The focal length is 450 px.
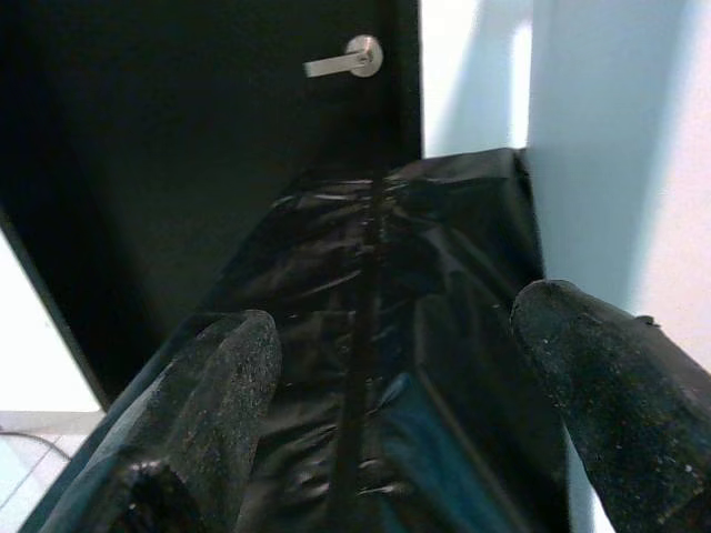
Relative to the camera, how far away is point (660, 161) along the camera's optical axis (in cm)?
15.5

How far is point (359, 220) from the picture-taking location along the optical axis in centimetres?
47.8

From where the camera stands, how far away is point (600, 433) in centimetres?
7.2

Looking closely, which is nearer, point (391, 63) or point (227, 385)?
point (227, 385)

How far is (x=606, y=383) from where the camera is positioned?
0.232 feet

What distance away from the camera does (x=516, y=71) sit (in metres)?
0.662

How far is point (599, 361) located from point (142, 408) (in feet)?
0.234

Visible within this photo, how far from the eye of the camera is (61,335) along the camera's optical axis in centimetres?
97.0

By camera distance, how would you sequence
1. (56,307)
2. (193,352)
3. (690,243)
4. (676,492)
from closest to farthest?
(676,492), (193,352), (690,243), (56,307)

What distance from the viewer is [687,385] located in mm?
60

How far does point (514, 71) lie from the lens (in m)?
0.663

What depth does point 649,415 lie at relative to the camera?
0.062 metres

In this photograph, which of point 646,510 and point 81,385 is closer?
point 646,510

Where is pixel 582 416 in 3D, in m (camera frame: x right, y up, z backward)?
(0.038, -0.026, -0.077)

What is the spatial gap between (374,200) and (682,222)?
39.5cm

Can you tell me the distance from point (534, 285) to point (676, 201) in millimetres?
90

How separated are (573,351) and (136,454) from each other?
7.1 cm

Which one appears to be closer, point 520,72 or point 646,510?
point 646,510

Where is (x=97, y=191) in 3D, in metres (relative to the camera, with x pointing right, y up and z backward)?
(-0.541, 0.149, -0.899)

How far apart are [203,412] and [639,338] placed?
0.067 m

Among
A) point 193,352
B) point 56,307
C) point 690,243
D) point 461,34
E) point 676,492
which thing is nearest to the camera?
point 676,492

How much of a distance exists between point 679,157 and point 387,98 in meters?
0.655

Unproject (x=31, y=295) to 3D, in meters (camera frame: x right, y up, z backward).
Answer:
(-0.714, -0.067, -0.949)
